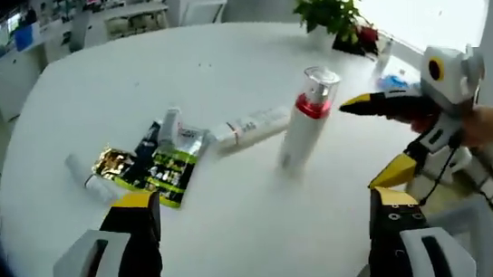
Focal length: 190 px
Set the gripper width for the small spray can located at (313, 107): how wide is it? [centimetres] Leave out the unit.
4.2
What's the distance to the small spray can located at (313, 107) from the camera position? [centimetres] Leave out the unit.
21.7
